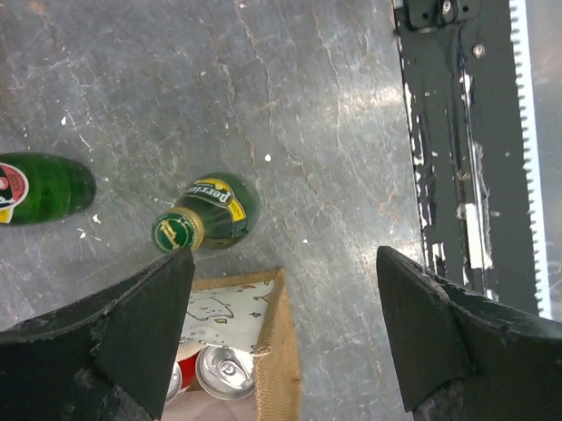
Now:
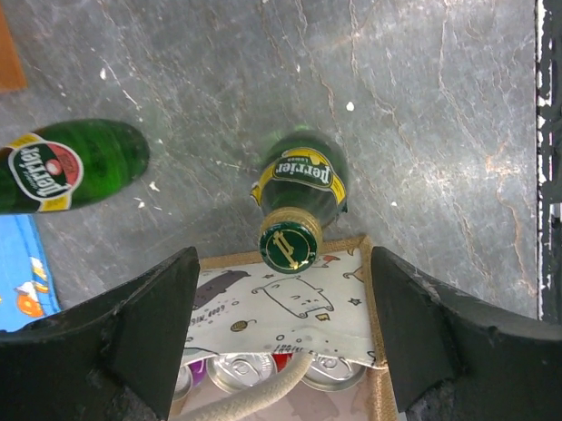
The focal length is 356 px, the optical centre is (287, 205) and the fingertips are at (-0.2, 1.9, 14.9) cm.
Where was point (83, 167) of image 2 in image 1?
[28, 187]
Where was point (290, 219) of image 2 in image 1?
[176, 212]
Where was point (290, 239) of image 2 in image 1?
[174, 226]
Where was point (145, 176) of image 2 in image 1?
[90, 209]
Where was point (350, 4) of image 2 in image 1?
[268, 81]
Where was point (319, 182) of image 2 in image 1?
[216, 200]
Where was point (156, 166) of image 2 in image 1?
[100, 200]
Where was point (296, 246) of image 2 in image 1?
[178, 232]
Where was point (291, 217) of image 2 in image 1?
[178, 211]
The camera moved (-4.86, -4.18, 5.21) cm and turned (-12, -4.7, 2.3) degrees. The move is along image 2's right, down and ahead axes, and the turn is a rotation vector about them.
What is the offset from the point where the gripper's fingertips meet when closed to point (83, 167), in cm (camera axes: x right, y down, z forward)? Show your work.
Same point in image 1: (28, 187)
Lens distortion: small
Without the rotation = (28, 187) rotated by (12, 4.7, -2.3) degrees = (62, 123)
Parallax in y = 123 - 167 = -44 px
Pixels from centre = 123 - 205 = -82 px
Depth = (focal length * move down - pixels from centre * move ahead) / parallax = (356 * (-4.18) - (-82) * 5.21) / (-44) = (-1488.08 - (-427.22)) / (-44) = -1060.86 / (-44) = 24.1 cm
Right of the camera ~ -14.0 cm
Down from the camera ~ -2.6 cm
Offset = (right, down, depth) - fingertips = (-14.0, -2.6, 24.1) - (-0.2, 1.9, 14.9) = (-13.8, -4.5, 9.2) cm
If I closed now, would that point be between the fingertips? no
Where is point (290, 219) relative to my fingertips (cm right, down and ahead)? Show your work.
Same point in image 1: (176, 212)
Lens distortion: small
Without the rotation = (176, 212) rotated by (12, 4.7, -2.3) degrees = (205, 141)
Parallax in x = 205 - 290 = -85 px
Pixels from centre = 205 - 287 = -82 px
Depth = (focal length * move right - pixels from centre * move ahead) / parallax = (356 * (-4.86) - (-82) * 5.21) / (-85) = (-1730.16 - (-427.22)) / (-85) = -1302.94 / (-85) = 15.3 cm
Right of the camera = (x - centre x) * depth / focal length = (290 - 287) * 15.3 / 356 = 0.1 cm
Down from the camera = (y - centre y) * depth / focal length = (219 - 205) * 15.3 / 356 = 0.6 cm
Offset = (right, down, depth) - fingertips = (0.1, 0.6, 15.3) - (-0.2, 1.9, 14.9) = (0.3, -1.3, 0.4) cm
If I closed now, would that point be between the fingertips? maybe
